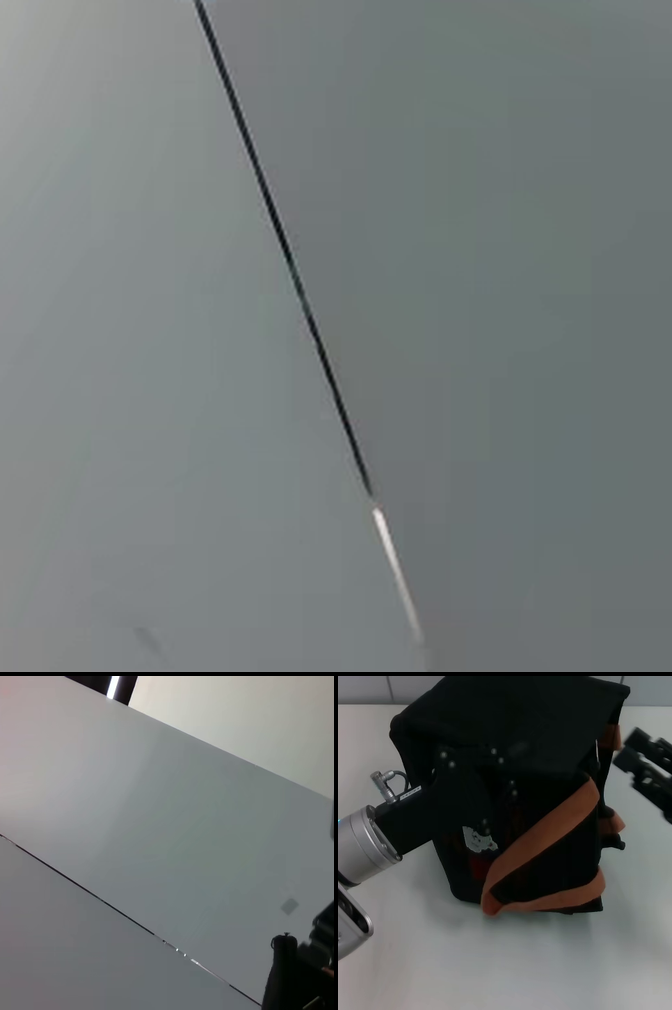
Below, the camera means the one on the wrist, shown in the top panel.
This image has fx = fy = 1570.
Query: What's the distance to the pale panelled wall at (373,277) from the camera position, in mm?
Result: In this image, the depth of the pale panelled wall at (373,277) is roughly 943 mm.
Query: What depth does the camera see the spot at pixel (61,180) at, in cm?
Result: The spot at pixel (61,180) is at a depth of 99.6 cm.
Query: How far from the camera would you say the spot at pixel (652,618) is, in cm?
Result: Relative to the camera, the spot at pixel (652,618) sits at a depth of 76.5 cm.
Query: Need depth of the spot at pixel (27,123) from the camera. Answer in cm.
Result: The estimated depth of the spot at pixel (27,123) from the camera is 100.6 cm.
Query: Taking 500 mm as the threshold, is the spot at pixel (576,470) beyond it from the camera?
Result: yes
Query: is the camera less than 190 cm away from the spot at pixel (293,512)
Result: yes
